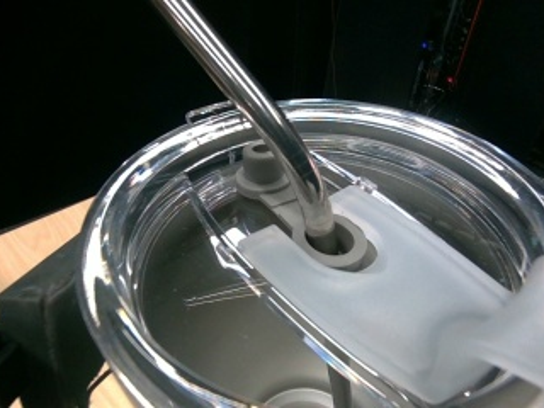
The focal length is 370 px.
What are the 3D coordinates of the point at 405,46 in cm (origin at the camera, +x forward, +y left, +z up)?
(158.7, -58.2, 68.6)

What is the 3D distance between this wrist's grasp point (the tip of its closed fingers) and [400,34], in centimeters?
168.7

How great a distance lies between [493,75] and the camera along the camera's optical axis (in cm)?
159.4

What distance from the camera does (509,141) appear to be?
1.618m

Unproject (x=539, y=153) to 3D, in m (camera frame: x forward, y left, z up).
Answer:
(1.807, -1.349, 0.253)

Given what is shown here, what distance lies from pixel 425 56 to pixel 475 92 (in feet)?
0.939

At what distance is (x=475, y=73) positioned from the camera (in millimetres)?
1674

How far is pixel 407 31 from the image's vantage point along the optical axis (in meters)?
1.549

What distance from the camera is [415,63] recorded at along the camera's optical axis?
1656mm

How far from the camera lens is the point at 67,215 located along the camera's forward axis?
0.550m

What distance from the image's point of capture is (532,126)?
1.495 meters

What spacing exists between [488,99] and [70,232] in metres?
1.776

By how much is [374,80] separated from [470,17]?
510 mm

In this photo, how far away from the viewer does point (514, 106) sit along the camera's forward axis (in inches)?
60.89

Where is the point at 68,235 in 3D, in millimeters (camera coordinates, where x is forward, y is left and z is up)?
(517, 280, -44)

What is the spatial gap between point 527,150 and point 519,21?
1.721ft

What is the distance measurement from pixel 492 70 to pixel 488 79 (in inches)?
1.59

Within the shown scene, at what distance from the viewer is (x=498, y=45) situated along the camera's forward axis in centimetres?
152.7

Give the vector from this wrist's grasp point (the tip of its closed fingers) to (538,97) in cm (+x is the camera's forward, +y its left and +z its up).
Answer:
(133.0, -105.8, 43.4)

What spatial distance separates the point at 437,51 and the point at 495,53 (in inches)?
9.77
